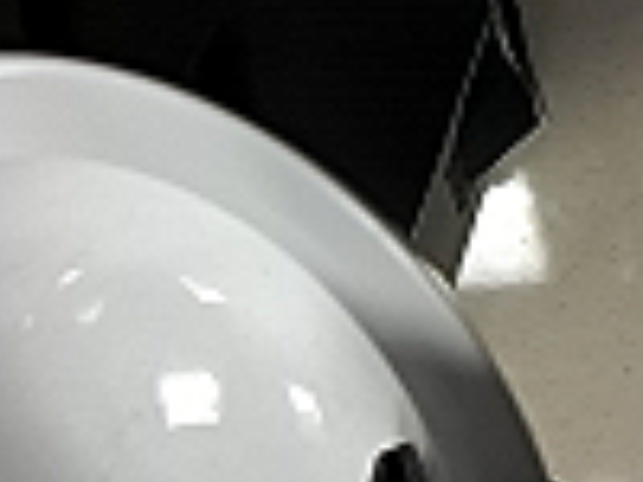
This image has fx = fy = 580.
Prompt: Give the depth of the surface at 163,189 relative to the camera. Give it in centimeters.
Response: 12.9

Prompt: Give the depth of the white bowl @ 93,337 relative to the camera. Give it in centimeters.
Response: 15.3

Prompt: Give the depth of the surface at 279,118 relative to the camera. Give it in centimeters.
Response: 44.6

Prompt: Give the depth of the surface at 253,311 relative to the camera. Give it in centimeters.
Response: 13.8

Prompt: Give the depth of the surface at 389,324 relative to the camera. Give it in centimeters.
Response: 10.8

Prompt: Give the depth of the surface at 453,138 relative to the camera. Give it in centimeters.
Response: 40.0

